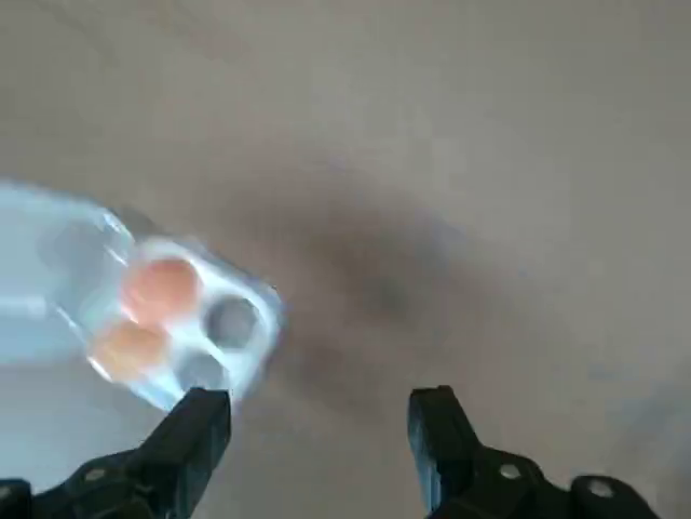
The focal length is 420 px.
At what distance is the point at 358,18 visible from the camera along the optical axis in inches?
10.01

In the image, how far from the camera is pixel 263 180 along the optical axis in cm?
27.8

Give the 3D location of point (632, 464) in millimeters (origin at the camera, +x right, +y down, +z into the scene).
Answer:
(199, 141, 291)

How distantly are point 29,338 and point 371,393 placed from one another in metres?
0.222

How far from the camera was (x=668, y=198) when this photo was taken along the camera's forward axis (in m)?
0.256

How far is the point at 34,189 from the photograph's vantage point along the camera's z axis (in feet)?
0.966

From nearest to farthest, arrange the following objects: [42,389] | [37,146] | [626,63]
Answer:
[626,63] < [37,146] < [42,389]

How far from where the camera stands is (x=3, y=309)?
24.8cm

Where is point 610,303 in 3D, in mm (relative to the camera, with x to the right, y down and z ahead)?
(172, 26, 272)

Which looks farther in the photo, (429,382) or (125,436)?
(125,436)

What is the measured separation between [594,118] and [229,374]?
0.920 feet

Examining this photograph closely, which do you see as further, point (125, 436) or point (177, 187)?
point (125, 436)

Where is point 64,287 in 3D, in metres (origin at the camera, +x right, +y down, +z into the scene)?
(-0.184, 0.015, 0.268)

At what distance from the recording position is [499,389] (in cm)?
29.0

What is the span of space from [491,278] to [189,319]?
199 mm

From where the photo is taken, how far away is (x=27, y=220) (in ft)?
0.746

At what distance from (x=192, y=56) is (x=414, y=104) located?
0.146 metres

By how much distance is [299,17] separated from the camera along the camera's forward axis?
0.844ft

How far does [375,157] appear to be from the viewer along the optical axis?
0.881 ft

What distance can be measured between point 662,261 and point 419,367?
6.69 inches

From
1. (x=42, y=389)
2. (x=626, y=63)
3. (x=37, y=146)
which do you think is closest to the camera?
(x=626, y=63)

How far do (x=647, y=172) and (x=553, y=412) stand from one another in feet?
0.553

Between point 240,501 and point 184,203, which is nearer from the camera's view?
point 184,203
